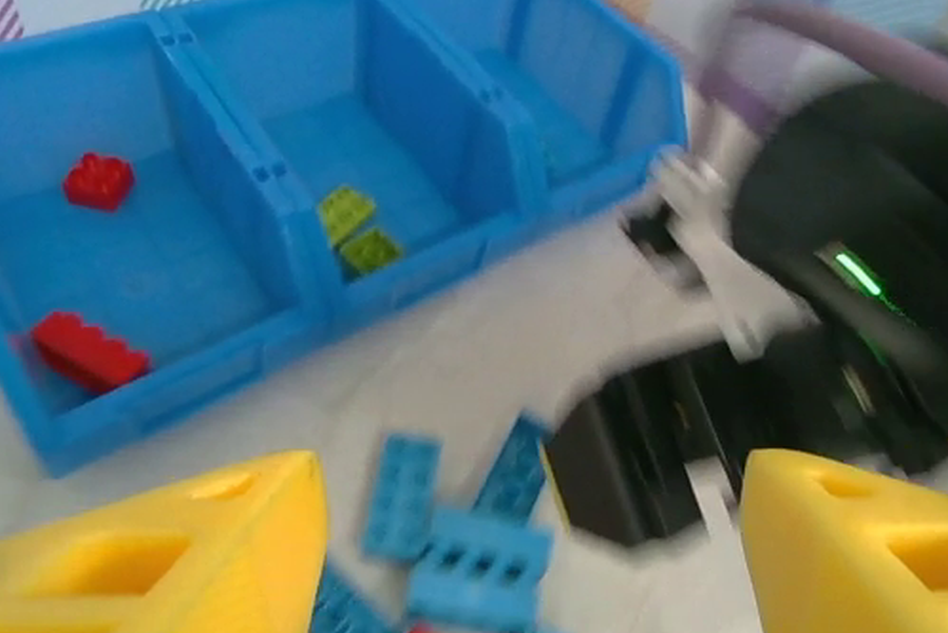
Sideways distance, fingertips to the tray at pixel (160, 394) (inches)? 7.3 in to the left.
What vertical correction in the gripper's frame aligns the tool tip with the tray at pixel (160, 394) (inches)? 6.9 in down.
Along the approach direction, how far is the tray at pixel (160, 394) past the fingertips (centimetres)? 22.7 cm.
